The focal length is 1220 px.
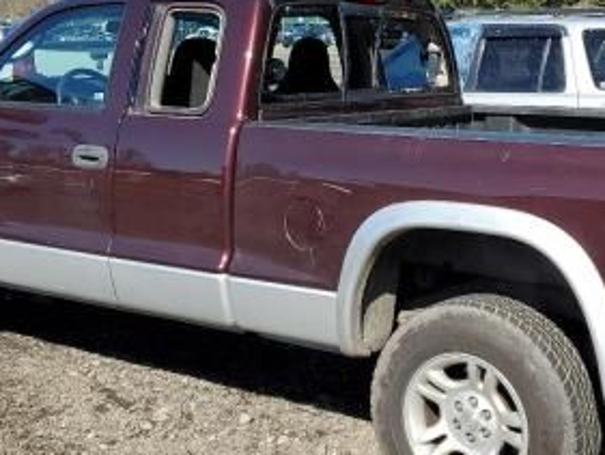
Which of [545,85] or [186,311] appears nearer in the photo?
[186,311]

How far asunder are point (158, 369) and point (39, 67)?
5.37ft

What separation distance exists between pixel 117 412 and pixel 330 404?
0.99m

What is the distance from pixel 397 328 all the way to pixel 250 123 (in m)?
1.01

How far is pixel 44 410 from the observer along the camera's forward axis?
5.77 m

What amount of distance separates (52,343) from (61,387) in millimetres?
830

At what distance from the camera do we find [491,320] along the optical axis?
4.21 meters

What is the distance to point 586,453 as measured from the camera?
4.07m

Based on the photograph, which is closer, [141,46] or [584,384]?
[584,384]

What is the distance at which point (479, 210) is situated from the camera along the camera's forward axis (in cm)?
420

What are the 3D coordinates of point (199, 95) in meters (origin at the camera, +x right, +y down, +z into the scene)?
(-0.44, -0.56, 5.29)

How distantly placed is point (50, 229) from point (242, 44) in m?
1.32

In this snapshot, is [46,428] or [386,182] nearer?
[386,182]

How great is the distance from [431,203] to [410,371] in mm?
624

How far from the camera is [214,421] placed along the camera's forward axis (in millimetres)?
5585

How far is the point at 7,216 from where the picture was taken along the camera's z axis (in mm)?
5853

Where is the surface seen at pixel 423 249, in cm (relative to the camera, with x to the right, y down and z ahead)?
(46, 8, 465)

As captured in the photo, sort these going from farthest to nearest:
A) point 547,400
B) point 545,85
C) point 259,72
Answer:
point 545,85 → point 259,72 → point 547,400

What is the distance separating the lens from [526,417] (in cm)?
414

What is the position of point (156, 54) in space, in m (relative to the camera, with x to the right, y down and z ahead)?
(-0.63, -0.74, 5.35)

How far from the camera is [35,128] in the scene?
5.72 m

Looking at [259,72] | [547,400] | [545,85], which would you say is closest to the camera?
[547,400]

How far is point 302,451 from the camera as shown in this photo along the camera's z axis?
5.21m
